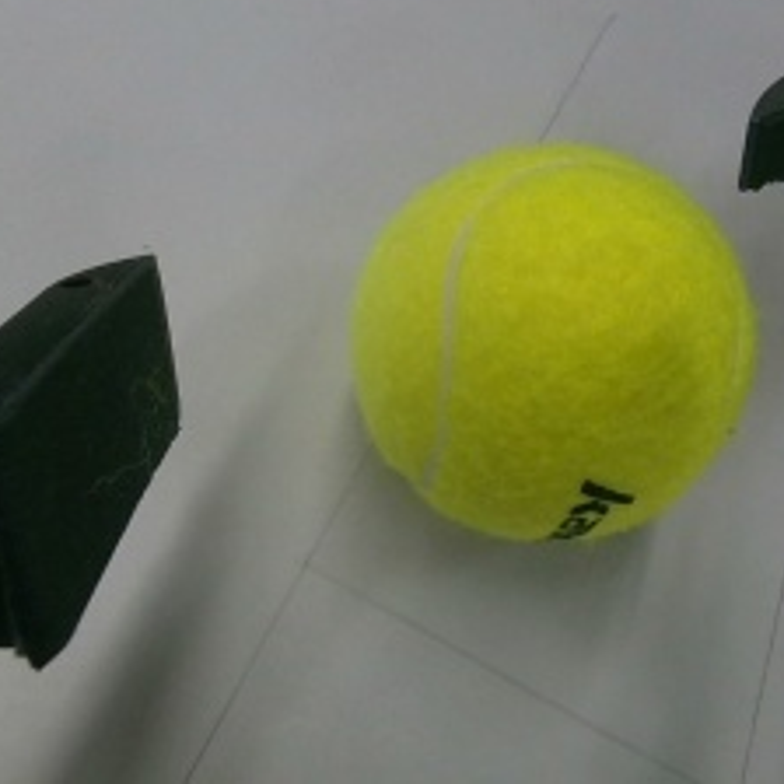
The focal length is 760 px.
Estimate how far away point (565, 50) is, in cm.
22.1
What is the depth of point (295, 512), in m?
0.141
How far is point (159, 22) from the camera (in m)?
0.180
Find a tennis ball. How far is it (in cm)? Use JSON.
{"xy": [554, 327], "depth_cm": 10.0}
